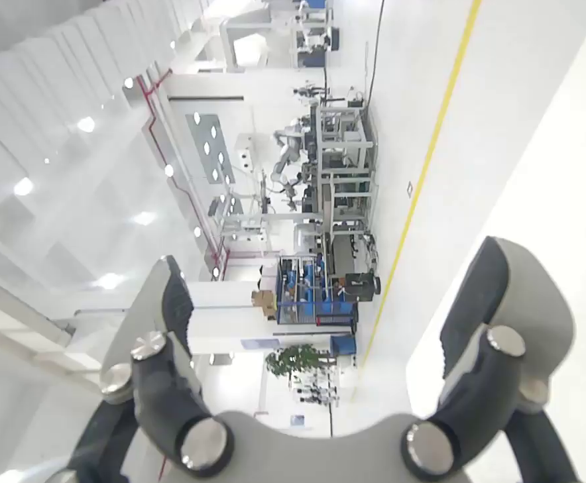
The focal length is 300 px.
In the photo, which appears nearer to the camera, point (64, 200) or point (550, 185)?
point (550, 185)

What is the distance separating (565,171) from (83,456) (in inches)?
15.51

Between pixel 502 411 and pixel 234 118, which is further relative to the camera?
pixel 234 118

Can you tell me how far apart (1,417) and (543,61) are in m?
6.28

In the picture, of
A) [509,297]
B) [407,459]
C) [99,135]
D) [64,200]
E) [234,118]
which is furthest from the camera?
[234,118]

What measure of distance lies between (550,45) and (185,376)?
5.314 ft

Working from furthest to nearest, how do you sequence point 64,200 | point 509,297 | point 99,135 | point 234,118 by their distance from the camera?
point 234,118 → point 99,135 → point 64,200 → point 509,297

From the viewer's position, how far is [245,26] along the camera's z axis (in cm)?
538.2

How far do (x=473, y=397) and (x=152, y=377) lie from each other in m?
0.08

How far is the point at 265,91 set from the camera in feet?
18.33

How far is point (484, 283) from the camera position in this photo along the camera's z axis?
0.280 feet

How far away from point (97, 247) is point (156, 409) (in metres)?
5.88

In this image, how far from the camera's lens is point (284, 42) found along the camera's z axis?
5.39 m

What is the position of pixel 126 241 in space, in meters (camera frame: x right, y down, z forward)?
(-2.932, -0.005, 5.609)

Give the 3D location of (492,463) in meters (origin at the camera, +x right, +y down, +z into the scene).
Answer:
(0.307, 0.339, 0.429)

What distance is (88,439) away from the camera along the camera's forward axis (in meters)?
0.08

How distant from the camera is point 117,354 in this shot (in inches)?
3.49

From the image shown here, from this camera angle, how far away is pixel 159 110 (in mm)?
5791

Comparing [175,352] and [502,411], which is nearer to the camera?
[502,411]

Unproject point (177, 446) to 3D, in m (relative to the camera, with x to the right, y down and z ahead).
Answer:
(-0.023, 0.042, 0.064)

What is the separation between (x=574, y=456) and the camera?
276 mm

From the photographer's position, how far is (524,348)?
6.7cm

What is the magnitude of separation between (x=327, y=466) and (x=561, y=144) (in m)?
0.37
